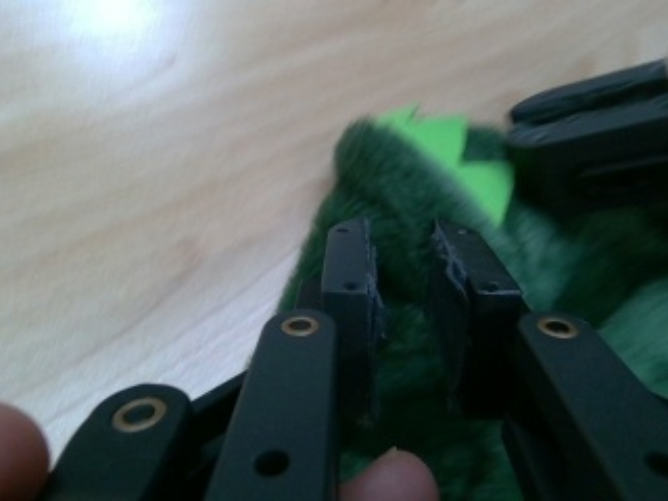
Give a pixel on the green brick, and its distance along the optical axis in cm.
This photo doesn't show any green brick.
Point to a green plush cloth.
(646, 314)
how far away is the spot at (222, 408) from the spot at (97, 253)
(Unit: cm) Tell me briefly.
Somewhere around 6.5 centimeters.
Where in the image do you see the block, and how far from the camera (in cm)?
No block in view, so I can't say.
